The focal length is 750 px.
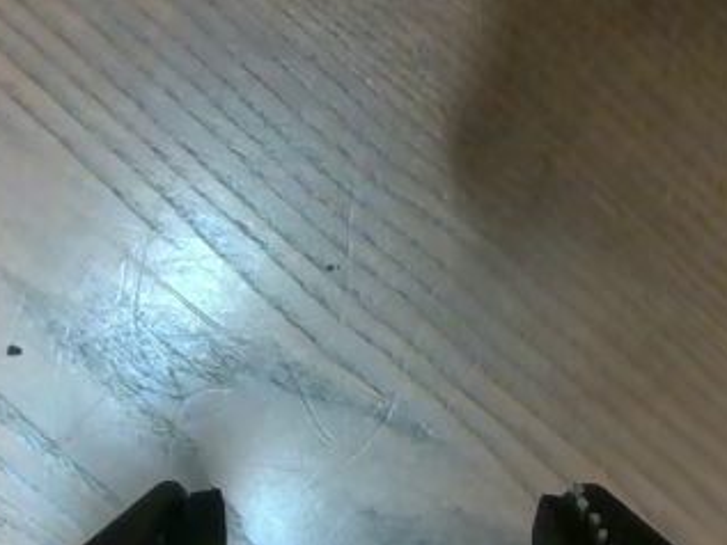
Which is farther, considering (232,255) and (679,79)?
(232,255)

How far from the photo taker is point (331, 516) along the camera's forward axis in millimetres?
219

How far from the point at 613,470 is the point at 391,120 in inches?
4.56

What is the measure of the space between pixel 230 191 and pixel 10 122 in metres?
0.06

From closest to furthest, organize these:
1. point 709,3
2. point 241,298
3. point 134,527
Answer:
point 134,527 < point 709,3 < point 241,298

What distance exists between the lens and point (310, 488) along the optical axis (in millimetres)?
217

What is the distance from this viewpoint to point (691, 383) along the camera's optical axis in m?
0.20

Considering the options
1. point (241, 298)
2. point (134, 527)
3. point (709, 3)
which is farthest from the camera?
point (241, 298)

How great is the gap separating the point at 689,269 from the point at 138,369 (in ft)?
0.50

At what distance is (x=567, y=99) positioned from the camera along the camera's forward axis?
18.2 centimetres

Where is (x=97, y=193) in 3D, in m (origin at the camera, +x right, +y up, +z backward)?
(-0.070, 0.021, -0.197)

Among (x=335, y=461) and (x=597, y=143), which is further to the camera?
(x=335, y=461)

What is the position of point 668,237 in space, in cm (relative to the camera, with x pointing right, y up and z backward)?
(7.9, 0.9, -19.0)

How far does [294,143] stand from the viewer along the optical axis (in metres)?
0.19

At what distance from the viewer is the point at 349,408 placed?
209 millimetres

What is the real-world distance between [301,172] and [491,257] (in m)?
0.05

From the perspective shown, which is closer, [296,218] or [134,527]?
[134,527]

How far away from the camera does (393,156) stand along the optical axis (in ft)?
0.62

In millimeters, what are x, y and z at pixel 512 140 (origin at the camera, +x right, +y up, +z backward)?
(37, 33, -186)

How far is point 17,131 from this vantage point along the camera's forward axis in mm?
194

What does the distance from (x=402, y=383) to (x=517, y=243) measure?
5.0cm

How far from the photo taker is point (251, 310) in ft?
0.67

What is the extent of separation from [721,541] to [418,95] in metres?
0.15
